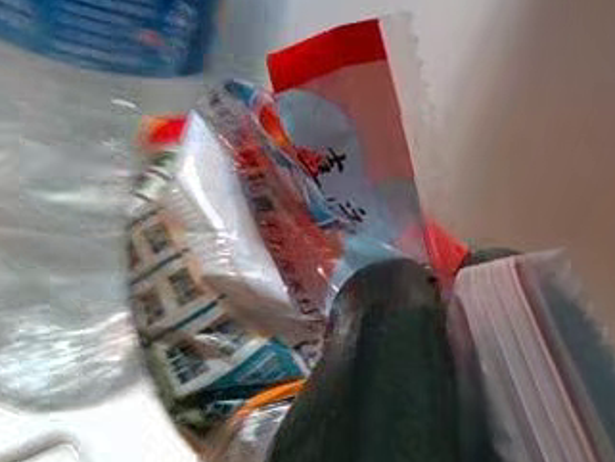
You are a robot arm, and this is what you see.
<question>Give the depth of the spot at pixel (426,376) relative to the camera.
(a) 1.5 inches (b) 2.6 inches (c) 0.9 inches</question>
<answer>b</answer>
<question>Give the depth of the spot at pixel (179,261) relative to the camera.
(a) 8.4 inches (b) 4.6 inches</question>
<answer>b</answer>
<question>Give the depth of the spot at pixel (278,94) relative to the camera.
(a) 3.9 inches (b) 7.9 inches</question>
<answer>a</answer>
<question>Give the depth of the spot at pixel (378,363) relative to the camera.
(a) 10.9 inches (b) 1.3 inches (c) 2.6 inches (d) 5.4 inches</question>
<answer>c</answer>
